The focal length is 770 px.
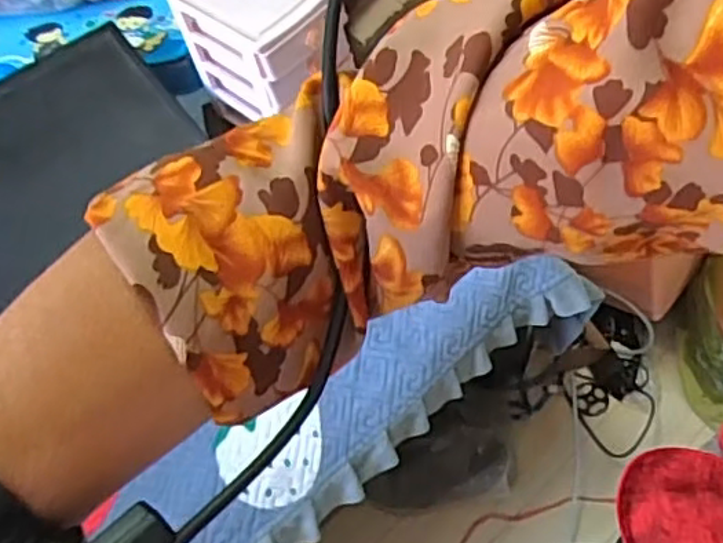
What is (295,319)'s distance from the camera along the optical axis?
26.0cm

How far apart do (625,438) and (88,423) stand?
1248 millimetres

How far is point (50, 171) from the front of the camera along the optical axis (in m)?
1.016

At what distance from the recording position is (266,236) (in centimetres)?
24.6

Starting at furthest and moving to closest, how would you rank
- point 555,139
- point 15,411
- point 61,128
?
point 61,128
point 15,411
point 555,139

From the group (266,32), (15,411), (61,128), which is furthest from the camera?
(61,128)

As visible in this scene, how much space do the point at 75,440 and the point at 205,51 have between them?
2.770 ft

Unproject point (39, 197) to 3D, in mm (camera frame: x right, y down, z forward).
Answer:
(-402, -96, 1010)

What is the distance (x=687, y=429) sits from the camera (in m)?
1.326

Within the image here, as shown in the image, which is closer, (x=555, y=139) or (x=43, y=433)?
(x=555, y=139)

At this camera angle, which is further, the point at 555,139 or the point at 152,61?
the point at 152,61

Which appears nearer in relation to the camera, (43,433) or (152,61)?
(43,433)

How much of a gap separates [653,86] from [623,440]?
4.129ft

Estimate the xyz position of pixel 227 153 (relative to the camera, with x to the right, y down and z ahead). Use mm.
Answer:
(-43, -39, 258)

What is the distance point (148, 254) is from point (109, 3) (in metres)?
1.038

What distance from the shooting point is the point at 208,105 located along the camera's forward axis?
3.706 feet

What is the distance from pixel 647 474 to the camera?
0.411 meters

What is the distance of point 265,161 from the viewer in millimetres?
256

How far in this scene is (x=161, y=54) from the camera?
3.624 feet

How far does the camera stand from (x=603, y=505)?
4.350ft

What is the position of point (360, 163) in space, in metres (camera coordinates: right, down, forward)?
(0.000, -0.034, 0.238)

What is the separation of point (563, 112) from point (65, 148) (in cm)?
93.6

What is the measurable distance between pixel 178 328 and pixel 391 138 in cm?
8.6
